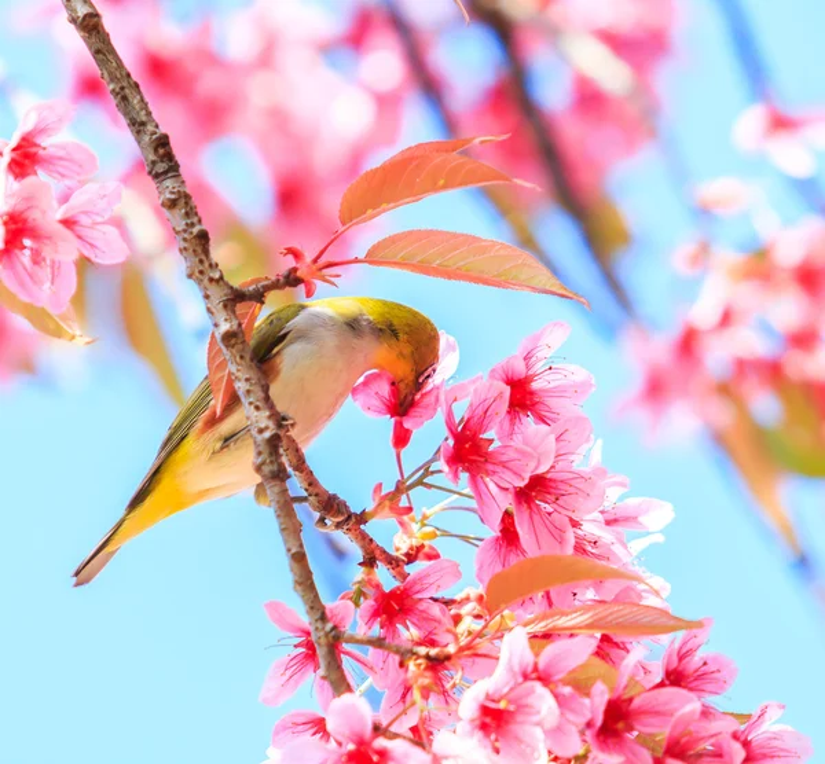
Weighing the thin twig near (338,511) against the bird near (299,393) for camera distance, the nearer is the thin twig.
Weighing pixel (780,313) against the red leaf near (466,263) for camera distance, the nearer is the red leaf near (466,263).
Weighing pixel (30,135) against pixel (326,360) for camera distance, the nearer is pixel (30,135).
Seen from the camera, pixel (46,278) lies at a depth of 32.4 cm.
